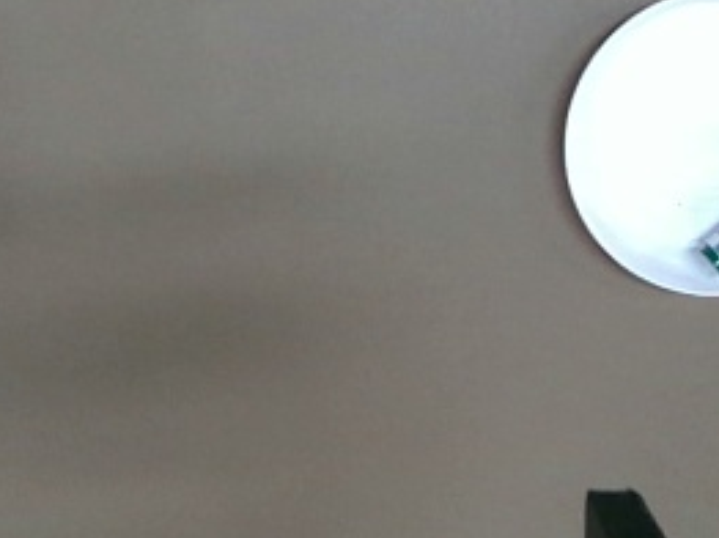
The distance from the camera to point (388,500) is 70.0 centimeters.
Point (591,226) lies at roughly 64.2 centimeters from the camera.
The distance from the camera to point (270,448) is 69.1 centimeters.
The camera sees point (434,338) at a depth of 67.4 centimeters.
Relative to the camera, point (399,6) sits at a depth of 62.4 centimeters.
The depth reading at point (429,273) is 66.4 centimeters.
